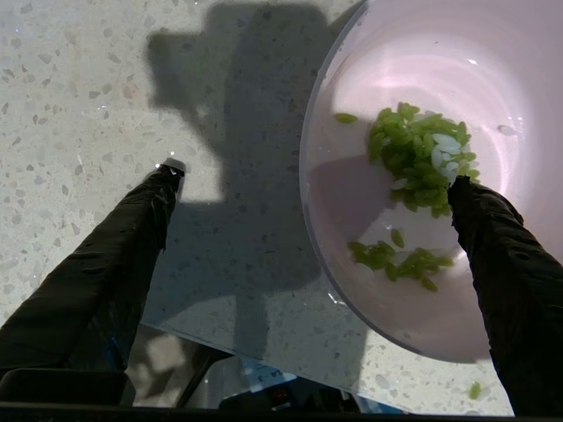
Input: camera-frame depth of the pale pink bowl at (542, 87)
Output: about 5.3 inches
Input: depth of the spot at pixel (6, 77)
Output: about 5.2 inches
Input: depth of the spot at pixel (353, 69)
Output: about 5.9 inches
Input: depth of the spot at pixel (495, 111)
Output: about 5.9 inches
